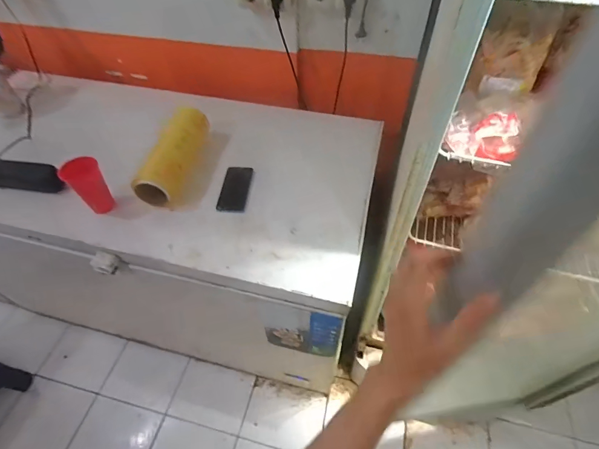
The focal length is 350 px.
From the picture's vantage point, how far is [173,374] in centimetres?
137.6

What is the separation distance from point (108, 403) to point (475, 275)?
146.3 cm

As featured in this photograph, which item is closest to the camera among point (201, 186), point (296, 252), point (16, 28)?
point (296, 252)

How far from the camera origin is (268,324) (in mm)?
933

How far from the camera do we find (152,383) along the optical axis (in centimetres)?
135.6

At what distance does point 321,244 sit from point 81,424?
1171mm

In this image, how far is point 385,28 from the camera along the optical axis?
39.48 inches

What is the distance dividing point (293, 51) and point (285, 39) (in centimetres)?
4.6

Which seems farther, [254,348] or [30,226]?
[254,348]

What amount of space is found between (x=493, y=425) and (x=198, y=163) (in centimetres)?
134.4

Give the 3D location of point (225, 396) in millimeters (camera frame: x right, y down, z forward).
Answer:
(-283, 654, 1338)

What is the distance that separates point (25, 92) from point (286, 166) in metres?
0.92

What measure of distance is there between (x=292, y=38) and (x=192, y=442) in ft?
4.63

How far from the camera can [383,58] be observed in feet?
3.41

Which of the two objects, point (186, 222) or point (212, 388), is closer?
point (186, 222)

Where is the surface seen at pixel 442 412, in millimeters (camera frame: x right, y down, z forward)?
(524, 688, 1285)

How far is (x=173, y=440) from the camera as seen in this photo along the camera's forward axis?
1.26m

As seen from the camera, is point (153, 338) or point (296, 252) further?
point (153, 338)

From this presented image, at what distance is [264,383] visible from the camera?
1.36m

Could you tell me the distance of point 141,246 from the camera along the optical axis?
817 millimetres

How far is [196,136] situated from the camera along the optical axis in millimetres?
920

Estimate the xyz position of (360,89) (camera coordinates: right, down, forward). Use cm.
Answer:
(19.2, -42.1, 109.7)

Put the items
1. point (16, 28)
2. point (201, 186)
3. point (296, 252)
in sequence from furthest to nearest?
point (16, 28), point (201, 186), point (296, 252)
